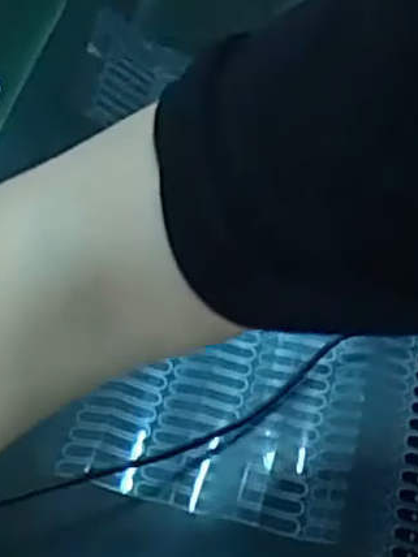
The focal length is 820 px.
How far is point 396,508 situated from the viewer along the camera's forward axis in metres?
0.336

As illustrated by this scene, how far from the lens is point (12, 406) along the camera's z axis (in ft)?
0.739

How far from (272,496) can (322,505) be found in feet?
0.068

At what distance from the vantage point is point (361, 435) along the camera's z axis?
13.95 inches

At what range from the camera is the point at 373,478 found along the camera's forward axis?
344 mm

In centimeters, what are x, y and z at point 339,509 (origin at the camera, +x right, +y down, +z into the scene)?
(5.4, 9.6, 33.2)

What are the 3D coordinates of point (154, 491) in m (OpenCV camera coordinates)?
(-0.023, 0.091, 0.341)

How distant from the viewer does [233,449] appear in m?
0.354

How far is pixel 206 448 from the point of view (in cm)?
35.2

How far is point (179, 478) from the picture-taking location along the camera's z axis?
1.134 ft

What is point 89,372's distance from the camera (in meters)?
0.227

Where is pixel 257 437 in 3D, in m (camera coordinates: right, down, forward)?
(0.021, 0.071, 0.356)

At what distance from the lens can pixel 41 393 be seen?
227 mm

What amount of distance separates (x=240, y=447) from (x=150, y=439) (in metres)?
0.040
